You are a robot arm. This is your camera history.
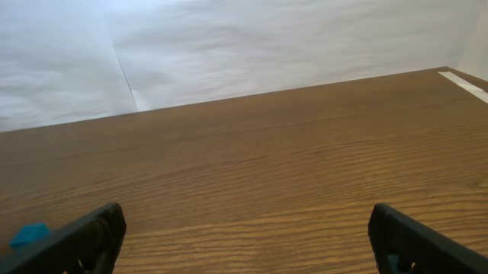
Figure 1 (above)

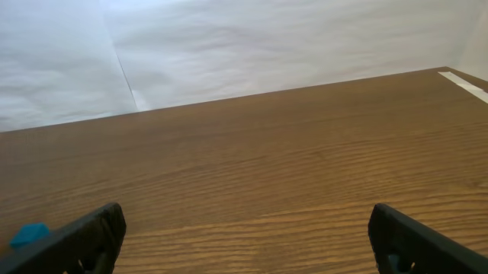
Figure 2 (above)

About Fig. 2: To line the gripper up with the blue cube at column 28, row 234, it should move twenty-six centimetres to the left and seventeen centimetres down.
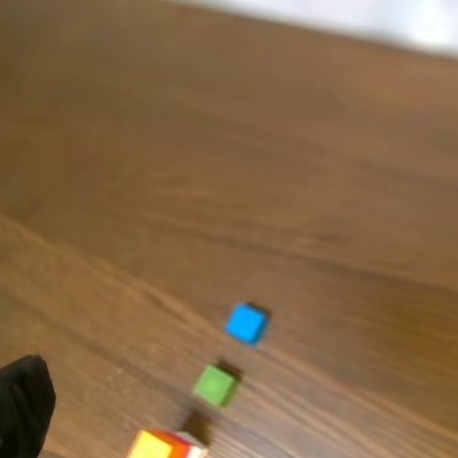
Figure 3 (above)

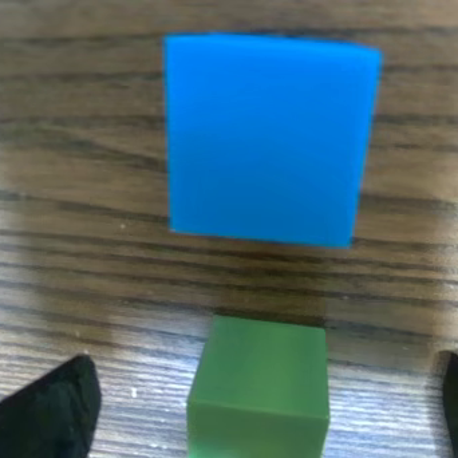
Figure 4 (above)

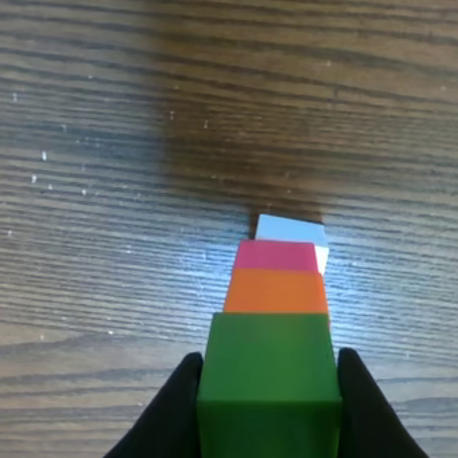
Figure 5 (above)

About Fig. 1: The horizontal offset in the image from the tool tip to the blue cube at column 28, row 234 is twenty-six centimetres to the left.
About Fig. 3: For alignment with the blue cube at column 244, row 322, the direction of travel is left.
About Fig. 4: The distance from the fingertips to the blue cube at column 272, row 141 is six centimetres.
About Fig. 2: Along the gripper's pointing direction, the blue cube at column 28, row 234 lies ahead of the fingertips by thirteen centimetres.
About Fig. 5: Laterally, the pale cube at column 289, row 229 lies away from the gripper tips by one centimetre to the right.
